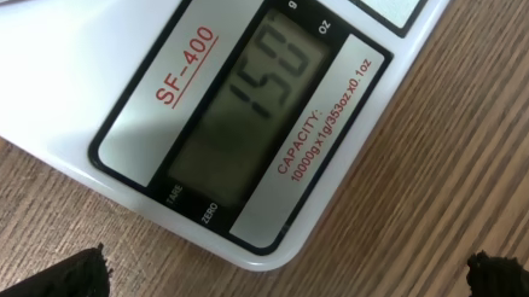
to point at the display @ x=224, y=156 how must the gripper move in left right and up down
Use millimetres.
left: 19, up: 21
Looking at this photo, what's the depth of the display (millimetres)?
104
